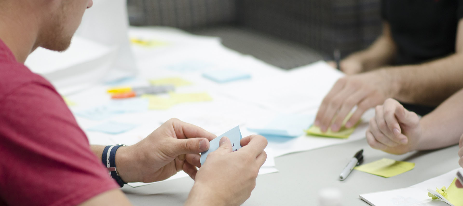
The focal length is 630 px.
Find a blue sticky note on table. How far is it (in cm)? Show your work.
Pixel: (115, 108)
Endpoints: (75, 114), (147, 102)
Apparent size = √((147 - 75)² + (114 - 102)²) = 73 px
True size ≈ 12.8 cm
Distance from the camera = focal length × true size / apparent size = 630 × 12.8 / 73 = 110.5 cm
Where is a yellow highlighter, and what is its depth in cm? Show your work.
Pixel: (138, 91)
Endpoints: (108, 92), (174, 88)
Apparent size = √((174 - 108)² + (92 - 88)²) = 66 px
True size ≈ 12.5 cm
Distance from the camera = focal length × true size / apparent size = 630 × 12.5 / 66 = 119.3 cm
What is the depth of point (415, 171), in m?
0.869
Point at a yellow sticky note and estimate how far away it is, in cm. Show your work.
Pixel: (175, 99)
Endpoints: (141, 97), (210, 96)
Apparent size = √((210 - 141)² + (97 - 96)²) = 69 px
True size ≈ 12.4 cm
Distance from the camera = focal length × true size / apparent size = 630 × 12.4 / 69 = 113.2 cm
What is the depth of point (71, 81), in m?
1.221
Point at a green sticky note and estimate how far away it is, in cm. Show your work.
Pixel: (386, 167)
Endpoints: (353, 168), (414, 166)
Apparent size = √((414 - 353)² + (168 - 166)²) = 61 px
True size ≈ 8.4 cm
Distance from the camera = focal length × true size / apparent size = 630 × 8.4 / 61 = 86.8 cm
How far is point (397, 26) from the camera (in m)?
1.345
